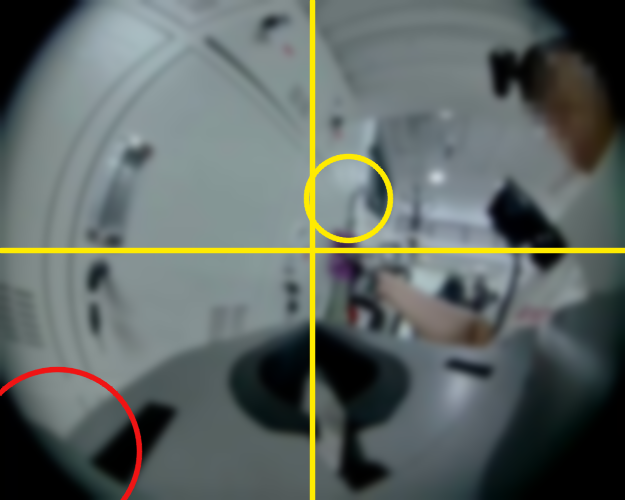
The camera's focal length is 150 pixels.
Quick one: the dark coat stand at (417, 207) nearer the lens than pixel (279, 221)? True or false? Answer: false
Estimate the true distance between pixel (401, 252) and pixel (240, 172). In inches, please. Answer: 14.4 inches
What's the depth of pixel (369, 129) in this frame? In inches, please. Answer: 78.0 inches
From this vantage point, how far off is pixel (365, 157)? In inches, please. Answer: 77.3 inches
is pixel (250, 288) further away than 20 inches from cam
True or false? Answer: false
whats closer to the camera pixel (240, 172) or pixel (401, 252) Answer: pixel (240, 172)
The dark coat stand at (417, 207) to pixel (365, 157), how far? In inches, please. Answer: 50.8 inches
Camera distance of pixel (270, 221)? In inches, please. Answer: 9.8 inches
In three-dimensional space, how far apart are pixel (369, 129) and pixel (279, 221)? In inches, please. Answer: 110.1 inches
